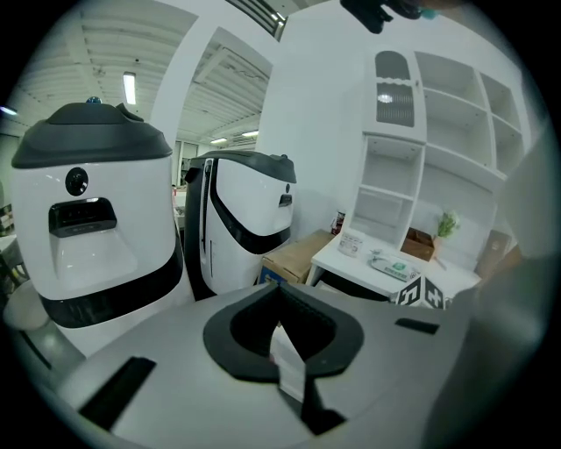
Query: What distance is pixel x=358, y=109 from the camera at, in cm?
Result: 64.7
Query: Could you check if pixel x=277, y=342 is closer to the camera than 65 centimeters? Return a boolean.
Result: true
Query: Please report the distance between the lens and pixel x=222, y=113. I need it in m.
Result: 2.505
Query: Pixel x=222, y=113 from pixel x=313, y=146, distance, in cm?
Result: 302.7
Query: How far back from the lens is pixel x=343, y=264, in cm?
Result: 33.5
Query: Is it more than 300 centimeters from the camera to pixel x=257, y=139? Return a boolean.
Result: false
